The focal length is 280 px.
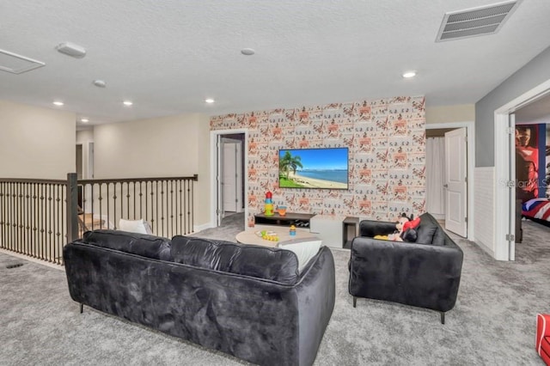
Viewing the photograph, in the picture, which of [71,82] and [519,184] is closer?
[71,82]

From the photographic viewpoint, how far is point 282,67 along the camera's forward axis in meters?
3.15

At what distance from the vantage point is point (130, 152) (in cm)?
641

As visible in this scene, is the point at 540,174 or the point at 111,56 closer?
the point at 111,56

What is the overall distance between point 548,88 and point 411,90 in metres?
1.57

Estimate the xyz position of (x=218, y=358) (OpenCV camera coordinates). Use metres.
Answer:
(-0.36, 1.13, 1.80)

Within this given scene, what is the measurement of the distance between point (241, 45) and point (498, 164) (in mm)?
3682

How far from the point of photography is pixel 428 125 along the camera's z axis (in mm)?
5051

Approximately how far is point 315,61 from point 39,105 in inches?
195

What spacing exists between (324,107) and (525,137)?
17.4 feet

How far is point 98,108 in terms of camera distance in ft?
16.9

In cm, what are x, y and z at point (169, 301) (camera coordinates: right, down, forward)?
(-67, 76, 179)

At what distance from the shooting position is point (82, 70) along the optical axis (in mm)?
3240

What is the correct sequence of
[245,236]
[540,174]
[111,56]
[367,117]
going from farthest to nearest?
[540,174] > [367,117] > [245,236] > [111,56]

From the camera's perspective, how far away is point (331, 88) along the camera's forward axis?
3969mm

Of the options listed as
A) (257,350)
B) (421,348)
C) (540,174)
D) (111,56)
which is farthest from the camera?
(540,174)

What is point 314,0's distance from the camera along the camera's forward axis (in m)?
1.93

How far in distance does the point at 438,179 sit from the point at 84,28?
7595mm

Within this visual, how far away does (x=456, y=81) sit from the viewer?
3.63 m

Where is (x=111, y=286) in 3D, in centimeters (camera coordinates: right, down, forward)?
(-118, 75, 202)

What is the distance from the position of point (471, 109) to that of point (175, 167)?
5.66 metres

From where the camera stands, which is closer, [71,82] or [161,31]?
[161,31]

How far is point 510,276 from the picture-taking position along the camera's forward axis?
3223mm
